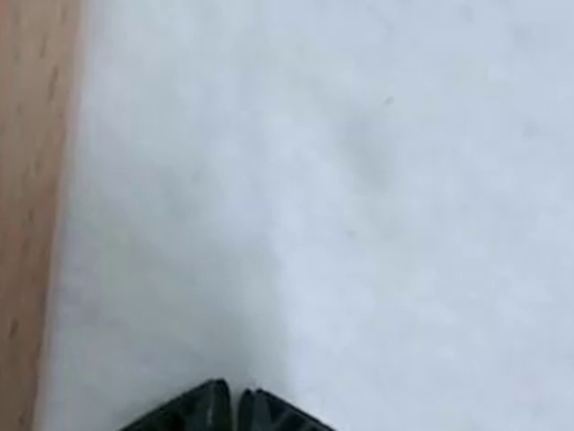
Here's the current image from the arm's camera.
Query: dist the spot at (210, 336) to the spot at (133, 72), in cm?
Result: 4cm
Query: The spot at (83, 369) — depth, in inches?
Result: 5in
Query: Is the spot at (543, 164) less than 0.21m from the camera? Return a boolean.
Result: true
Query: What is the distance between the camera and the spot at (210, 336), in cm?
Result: 12cm
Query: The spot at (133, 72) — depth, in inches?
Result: 4in
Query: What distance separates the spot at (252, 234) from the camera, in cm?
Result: 12cm
